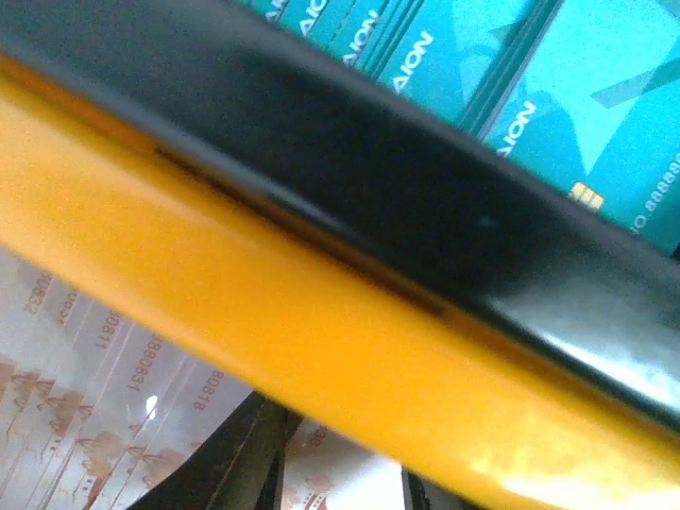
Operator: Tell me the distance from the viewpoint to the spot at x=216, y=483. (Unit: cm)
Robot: approximately 5.6 centimetres
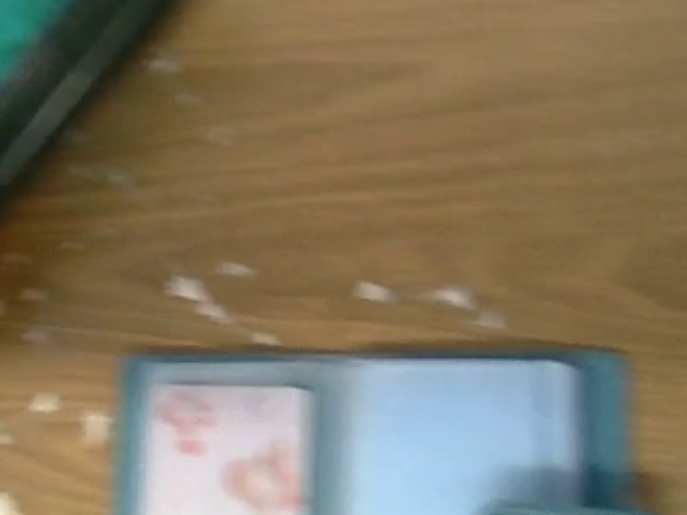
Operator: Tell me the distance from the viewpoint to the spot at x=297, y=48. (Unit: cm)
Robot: approximately 29.2 centimetres
